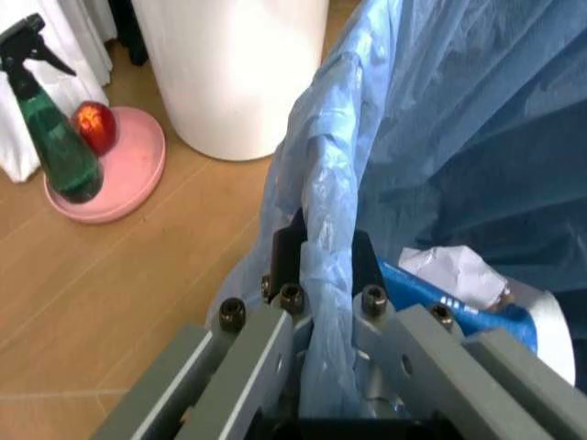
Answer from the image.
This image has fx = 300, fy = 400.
Prompt: How far into the scene is point [575, 179], counting from the camera? (in millimeters) Just the number.
Response: 185

Prompt: Give me the range from the camera to point [492, 187]. (in millimeters) Just the number.
Response: 215

Prompt: Work out how far point [566, 65] is from the camera's viewpoint. (in millimeters) Just the number.
Response: 162

Prompt: Check: point [86, 321] nearer than 200 millimeters to camera?
Response: no

Prompt: Can you tell if point [262, 333] is more than 40 millimeters away from the camera?
Response: yes

Prompt: Point [394, 130] or point [19, 296]: which one is farther away from the camera?
Response: point [19, 296]

Prompt: Find the real distance, not the image one, between point [566, 65] and point [262, 333]. (in millimeters) Just the number.
Response: 199

